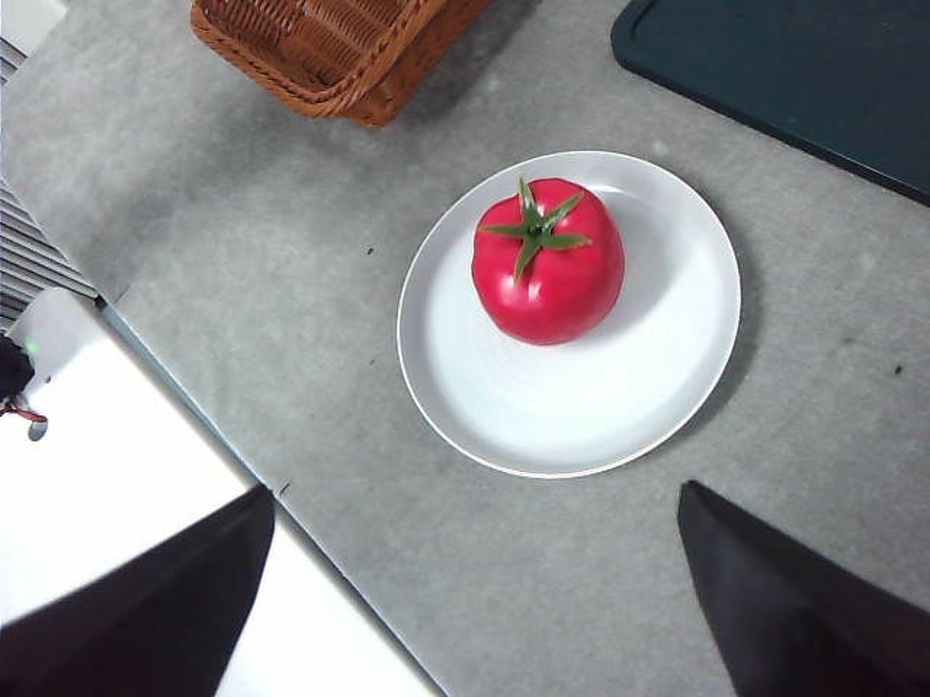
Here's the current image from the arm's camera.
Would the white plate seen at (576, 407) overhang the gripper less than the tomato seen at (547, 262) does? no
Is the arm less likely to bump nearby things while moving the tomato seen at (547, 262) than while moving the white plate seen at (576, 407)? yes
